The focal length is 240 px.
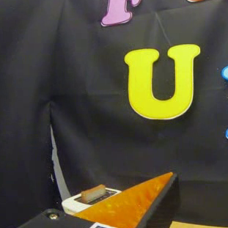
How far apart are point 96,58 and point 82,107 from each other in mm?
248

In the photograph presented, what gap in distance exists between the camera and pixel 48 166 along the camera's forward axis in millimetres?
1235

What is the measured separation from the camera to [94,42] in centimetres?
108.2

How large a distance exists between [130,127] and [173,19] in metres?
0.49

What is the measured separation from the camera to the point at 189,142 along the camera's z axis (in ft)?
2.54

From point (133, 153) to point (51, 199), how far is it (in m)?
0.65

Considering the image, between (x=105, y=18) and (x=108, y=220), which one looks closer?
(x=108, y=220)

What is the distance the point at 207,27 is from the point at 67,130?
2.700 feet

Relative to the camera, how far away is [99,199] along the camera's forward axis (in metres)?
0.71

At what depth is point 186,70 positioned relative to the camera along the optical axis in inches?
30.42

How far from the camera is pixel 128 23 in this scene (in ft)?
3.17

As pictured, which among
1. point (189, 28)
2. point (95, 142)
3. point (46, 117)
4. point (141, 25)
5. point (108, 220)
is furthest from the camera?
point (46, 117)

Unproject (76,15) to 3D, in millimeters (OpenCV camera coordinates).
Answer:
(-250, -567, 1207)

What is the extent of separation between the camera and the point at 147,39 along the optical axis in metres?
0.89

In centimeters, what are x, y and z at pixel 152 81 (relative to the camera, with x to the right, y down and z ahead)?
(13.8, -13.7, 86.4)

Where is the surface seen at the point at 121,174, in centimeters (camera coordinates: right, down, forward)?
(1.2, 27.3, 96.1)

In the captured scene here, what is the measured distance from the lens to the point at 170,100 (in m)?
0.81

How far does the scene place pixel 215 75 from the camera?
2.338ft

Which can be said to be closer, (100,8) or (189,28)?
(189,28)

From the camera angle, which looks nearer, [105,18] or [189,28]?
[189,28]

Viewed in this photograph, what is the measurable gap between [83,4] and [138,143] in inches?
33.98

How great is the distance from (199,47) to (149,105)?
0.30m

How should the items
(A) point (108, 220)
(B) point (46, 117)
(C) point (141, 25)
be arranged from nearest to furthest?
(A) point (108, 220)
(C) point (141, 25)
(B) point (46, 117)
